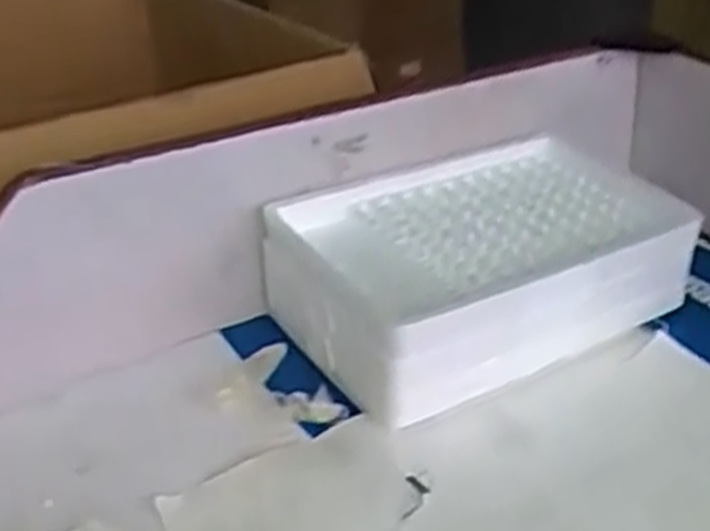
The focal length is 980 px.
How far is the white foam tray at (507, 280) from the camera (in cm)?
63.9
